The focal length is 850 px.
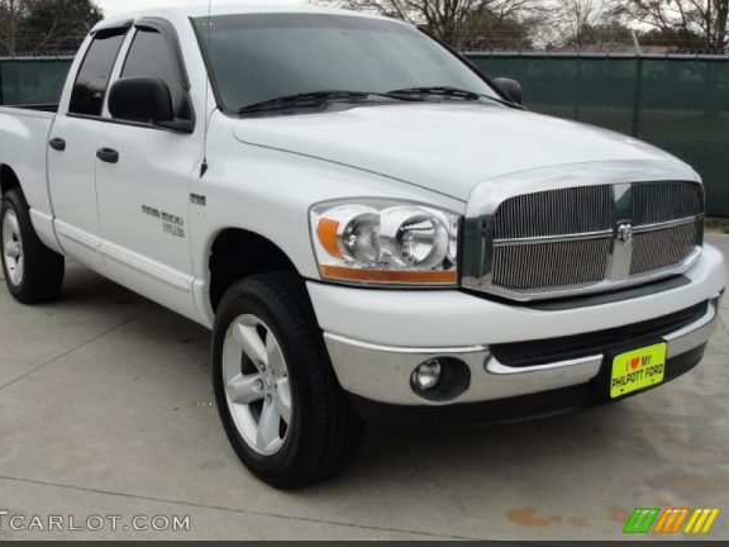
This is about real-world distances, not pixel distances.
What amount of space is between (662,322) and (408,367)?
1.13 metres

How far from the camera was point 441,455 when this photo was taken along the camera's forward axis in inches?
146

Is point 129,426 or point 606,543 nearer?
point 606,543

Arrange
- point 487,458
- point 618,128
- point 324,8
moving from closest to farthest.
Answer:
point 487,458 < point 324,8 < point 618,128

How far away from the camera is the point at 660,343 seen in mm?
3258

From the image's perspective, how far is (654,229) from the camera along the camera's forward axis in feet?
10.9

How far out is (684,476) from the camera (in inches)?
140

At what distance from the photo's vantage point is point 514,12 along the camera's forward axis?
23806 millimetres

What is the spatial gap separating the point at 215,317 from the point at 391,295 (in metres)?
1.02

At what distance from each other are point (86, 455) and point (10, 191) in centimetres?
300

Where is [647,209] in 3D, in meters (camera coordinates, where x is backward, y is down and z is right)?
(-3.26, -0.24, 1.08)

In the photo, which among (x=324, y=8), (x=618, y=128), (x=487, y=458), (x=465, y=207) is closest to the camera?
(x=465, y=207)

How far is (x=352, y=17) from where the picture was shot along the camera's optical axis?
15.4 ft

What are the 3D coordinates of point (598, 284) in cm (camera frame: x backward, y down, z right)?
(-312, 4, 85)

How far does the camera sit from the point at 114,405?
166 inches

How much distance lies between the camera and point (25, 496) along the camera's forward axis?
332cm

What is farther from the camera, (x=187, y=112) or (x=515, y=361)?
(x=187, y=112)

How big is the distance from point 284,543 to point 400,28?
9.93 ft

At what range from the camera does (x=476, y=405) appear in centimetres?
295

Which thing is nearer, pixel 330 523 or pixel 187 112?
pixel 330 523

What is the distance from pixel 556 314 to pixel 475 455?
102 cm

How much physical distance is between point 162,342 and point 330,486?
7.24 ft

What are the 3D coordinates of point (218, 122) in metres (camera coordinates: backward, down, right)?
(-3.69, -0.66, -0.64)
